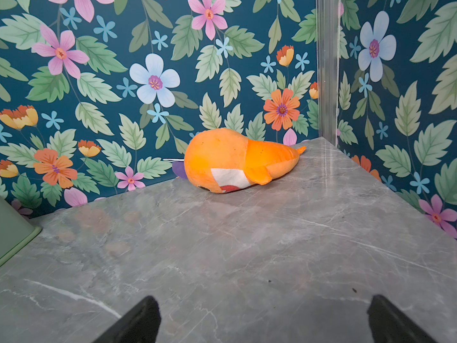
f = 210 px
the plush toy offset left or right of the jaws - 38 millimeters left.
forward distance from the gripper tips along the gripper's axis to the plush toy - 243 millimeters.
